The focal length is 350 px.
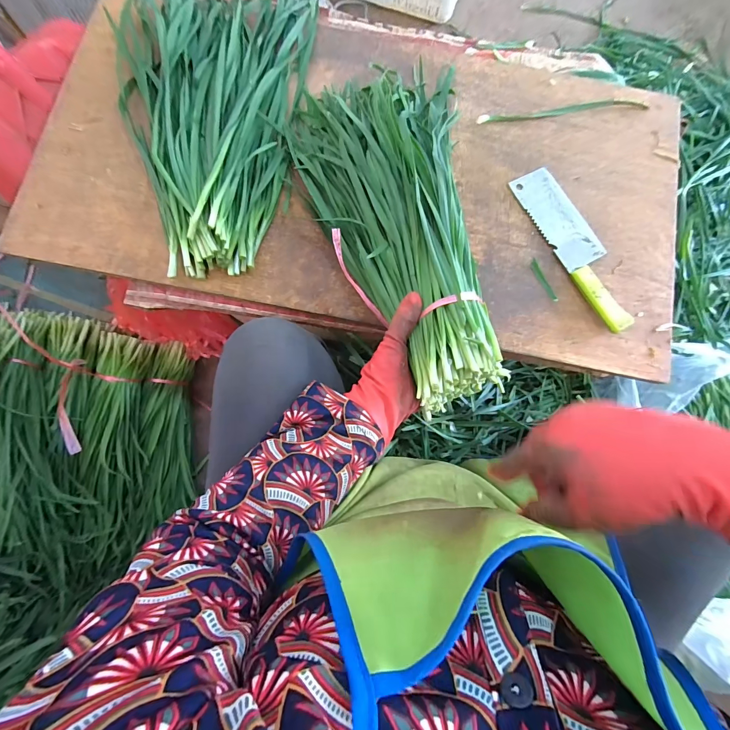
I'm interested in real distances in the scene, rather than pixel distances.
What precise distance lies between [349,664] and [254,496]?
155mm

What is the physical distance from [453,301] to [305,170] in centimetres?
28.6

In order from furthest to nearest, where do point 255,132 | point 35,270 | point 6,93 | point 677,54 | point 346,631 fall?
point 677,54 > point 35,270 > point 6,93 > point 255,132 > point 346,631

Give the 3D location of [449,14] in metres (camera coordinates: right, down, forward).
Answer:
(0.239, -0.996, 1.004)

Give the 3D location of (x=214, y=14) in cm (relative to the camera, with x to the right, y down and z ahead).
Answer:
(-22.8, -53.2, 53.7)

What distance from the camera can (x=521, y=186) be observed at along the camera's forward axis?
0.51 m

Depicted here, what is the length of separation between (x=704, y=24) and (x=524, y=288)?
1.36 metres

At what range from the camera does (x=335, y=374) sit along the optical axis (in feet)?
1.39

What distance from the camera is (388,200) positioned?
414 mm

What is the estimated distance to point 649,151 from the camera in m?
0.53

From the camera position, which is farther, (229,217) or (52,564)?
(52,564)

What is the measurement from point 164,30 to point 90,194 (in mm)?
251

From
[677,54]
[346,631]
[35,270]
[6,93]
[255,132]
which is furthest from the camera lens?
[677,54]

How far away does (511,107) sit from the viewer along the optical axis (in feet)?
1.75

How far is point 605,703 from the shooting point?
176mm

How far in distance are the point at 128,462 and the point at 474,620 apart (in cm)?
70.8

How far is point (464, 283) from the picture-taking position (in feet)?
1.19

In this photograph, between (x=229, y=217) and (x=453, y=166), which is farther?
(x=453, y=166)

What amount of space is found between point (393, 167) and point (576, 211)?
27.6 centimetres

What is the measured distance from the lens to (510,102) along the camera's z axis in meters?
0.53

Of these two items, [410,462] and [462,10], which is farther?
[462,10]

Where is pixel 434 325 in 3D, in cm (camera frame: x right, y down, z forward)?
(6.9, -4.0, 35.3)

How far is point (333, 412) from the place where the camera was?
333 mm
